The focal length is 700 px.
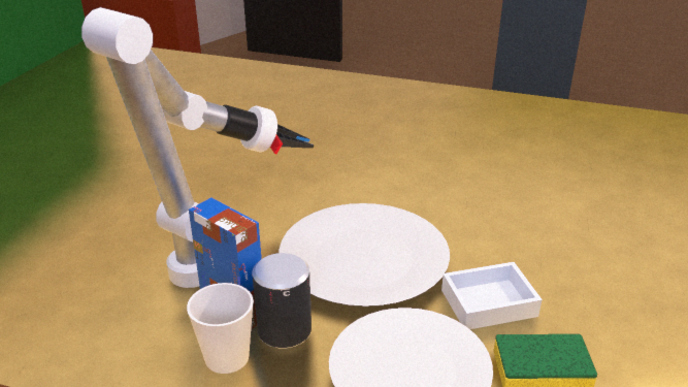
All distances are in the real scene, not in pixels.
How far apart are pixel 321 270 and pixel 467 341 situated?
0.26 metres

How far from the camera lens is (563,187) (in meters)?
1.28

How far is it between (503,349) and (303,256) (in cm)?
35.0

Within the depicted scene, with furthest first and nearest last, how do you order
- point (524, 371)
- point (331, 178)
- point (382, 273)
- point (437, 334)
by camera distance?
point (331, 178), point (382, 273), point (437, 334), point (524, 371)

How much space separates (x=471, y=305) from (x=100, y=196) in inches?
27.14

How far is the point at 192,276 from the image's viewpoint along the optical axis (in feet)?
3.37

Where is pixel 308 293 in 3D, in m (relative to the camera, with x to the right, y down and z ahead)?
(-0.046, 0.131, 0.914)

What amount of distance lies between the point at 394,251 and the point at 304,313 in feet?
0.80

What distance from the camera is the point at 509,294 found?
102.2 centimetres

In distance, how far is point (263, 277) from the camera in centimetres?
88.8

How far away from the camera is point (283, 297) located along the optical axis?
882 mm

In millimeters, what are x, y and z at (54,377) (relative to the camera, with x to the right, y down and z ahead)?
(-369, 234, 892)

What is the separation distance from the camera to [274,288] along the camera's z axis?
2.871 feet

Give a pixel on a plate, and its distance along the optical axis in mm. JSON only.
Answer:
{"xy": [411, 365], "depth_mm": 901}

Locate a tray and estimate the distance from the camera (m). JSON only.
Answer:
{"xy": [490, 295], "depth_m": 1.020}

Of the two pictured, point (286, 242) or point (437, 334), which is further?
point (286, 242)

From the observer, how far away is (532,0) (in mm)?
2755

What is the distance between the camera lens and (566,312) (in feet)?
3.26

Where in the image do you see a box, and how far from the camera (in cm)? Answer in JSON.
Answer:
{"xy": [225, 246], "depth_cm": 89.7}

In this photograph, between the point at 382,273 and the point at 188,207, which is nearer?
the point at 188,207
